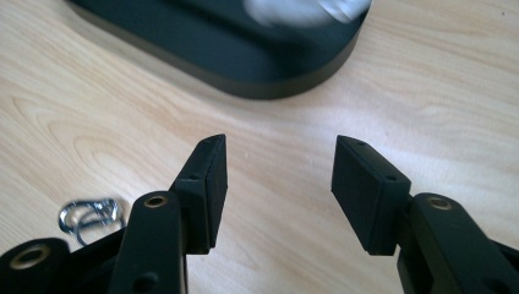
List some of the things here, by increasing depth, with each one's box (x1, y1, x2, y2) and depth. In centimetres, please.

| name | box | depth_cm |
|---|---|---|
| silver metal carabiner | [59, 198, 126, 246] | 19.5 |
| black tray | [69, 0, 366, 99] | 21.9 |

